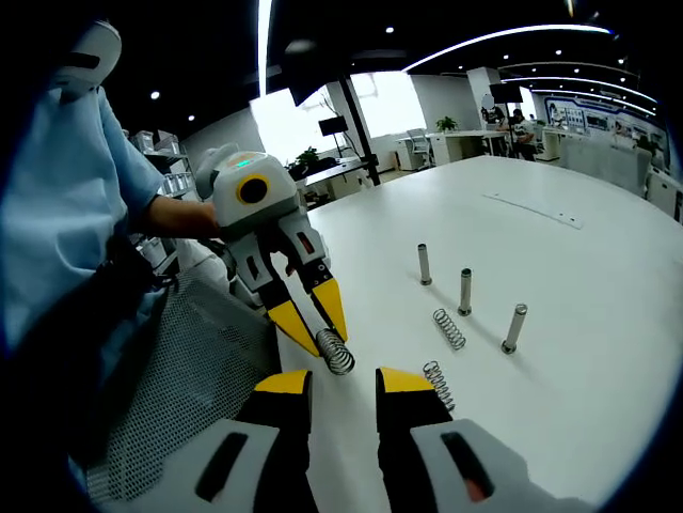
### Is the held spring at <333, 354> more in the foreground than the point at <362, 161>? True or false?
True

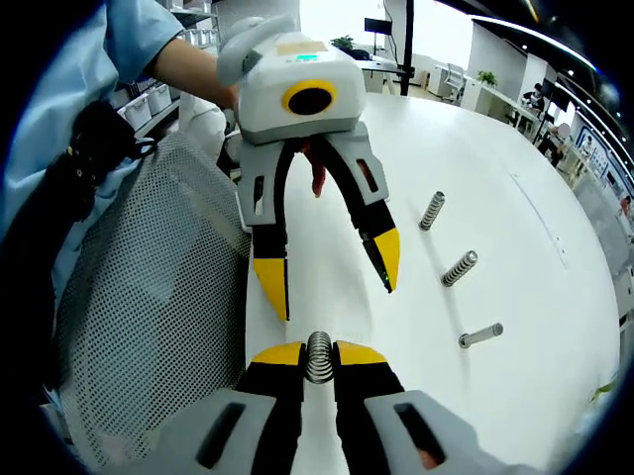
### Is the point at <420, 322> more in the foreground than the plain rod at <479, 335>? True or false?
False

